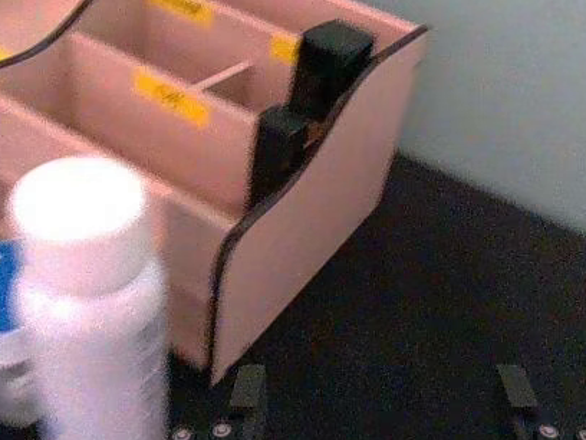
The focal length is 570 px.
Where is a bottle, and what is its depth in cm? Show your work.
Position in the image: (88, 298)
Edge pixels: (23, 333), (163, 328)
Span in the image = √((163 - 23)² + (333 - 328)²) = 140 px
Physical span ≈ 4.1 cm
Distance from the camera = focal length × physical span / span in the image = 570 × 4.1 / 140 = 16.7 cm
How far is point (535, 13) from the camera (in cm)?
39.7
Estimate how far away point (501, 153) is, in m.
0.46
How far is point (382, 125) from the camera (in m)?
0.34
